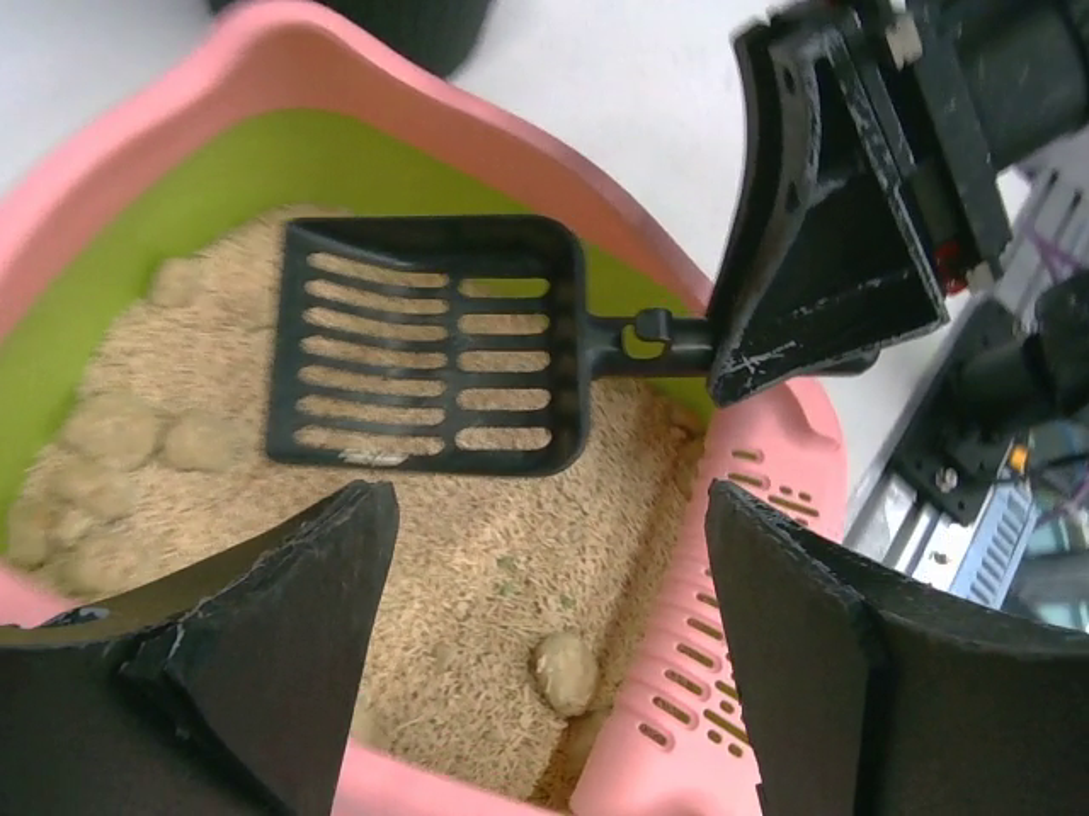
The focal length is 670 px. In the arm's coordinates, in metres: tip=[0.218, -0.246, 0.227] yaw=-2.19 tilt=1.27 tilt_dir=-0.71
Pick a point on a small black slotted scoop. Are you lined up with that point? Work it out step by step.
Small black slotted scoop: pixel (439, 344)
Where the gripper would land if lowered straight down: (431, 596)
Error right in the image ≈ -0.017 m
Error up in the image ≈ 0.081 m
Image right, in the arm's axes = (cos(yaw), sin(yaw)) = (cos(-2.19), sin(-2.19)) = (-0.580, -0.814)
Image up, in the arm's axes = (-sin(yaw), cos(yaw)) = (0.814, -0.580)
Move = error right × image right + error up × image up = -0.017 × (-0.580, -0.814) + 0.081 × (0.814, -0.580) = (0.076, -0.033) m
Goal = tip + move = (0.218, -0.246) + (0.076, -0.033) = (0.294, -0.279) m
Length of the move = √(0.076² + (-0.033)²) = 0.083 m
Lined up (within 0.02 m)? 0.083 ≥ 0.02, so no
